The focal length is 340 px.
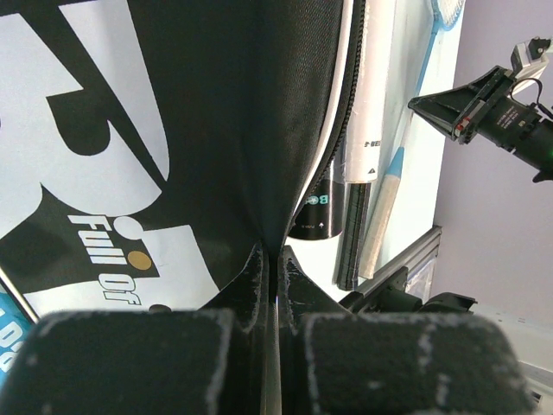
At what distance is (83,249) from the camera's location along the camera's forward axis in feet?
0.631

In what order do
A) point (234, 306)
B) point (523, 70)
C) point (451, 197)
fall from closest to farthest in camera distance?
point (234, 306) → point (523, 70) → point (451, 197)

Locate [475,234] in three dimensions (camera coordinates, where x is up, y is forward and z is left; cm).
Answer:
(-5.6, 77.3, -45.2)

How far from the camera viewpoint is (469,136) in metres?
0.469

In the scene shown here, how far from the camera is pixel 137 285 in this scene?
20.7 cm

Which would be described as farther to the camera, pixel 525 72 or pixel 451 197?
pixel 451 197

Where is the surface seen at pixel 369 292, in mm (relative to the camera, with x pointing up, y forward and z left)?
(-135, 554, -148)

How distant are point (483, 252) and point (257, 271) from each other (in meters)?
0.822

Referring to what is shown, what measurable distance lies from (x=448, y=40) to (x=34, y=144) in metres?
0.656

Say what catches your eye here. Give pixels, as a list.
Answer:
- black cover (217, 111)

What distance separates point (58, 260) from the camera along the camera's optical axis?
190mm

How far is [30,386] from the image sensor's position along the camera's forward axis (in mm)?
30

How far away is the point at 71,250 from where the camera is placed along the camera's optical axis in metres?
0.191

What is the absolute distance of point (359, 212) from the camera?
0.450 metres

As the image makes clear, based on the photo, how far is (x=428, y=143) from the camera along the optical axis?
635 millimetres

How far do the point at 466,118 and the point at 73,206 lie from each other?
1.533ft

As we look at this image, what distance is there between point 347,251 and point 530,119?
284 millimetres

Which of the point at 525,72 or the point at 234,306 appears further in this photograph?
the point at 525,72
